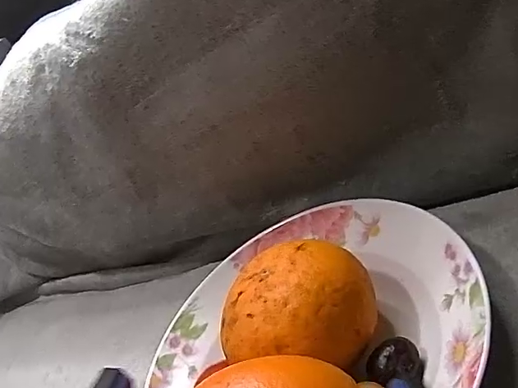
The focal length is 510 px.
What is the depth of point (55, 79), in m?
0.271
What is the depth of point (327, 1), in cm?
20.0
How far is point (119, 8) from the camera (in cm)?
23.2
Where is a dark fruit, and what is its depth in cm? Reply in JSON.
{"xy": [396, 358], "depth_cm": 19.8}
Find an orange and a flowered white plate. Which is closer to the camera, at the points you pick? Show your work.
Orange: pixel (304, 298), depth ~ 19.8 cm
Flowered white plate: pixel (424, 269), depth ~ 21.9 cm
Compare the depths: 19.8 < 21.9
Closer to the camera: orange
